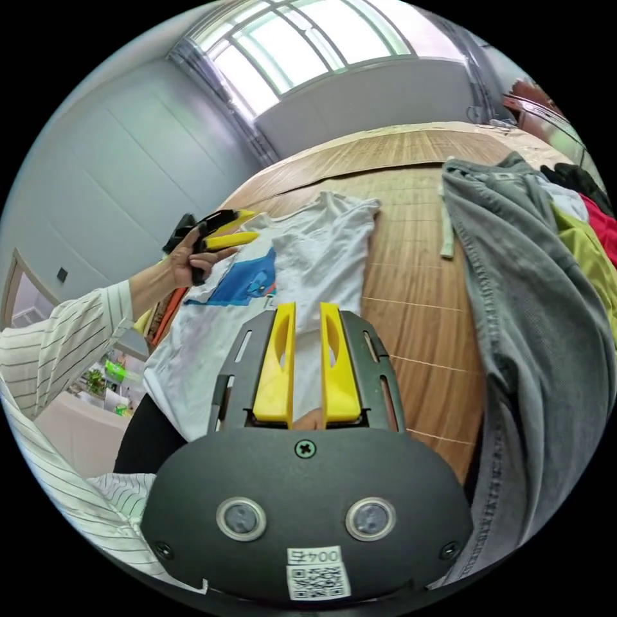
Camera distance of point 376,169 (centimetres)? 41.1 centimeters
Find which of point 344,387 and point 193,184 lies farther from the camera. point 193,184
Can you tell how far point 187,414 is from the camera (centimetres)? 25.8 centimeters
In this image, is point 416,220 over 60 centimeters away from the camera? nope
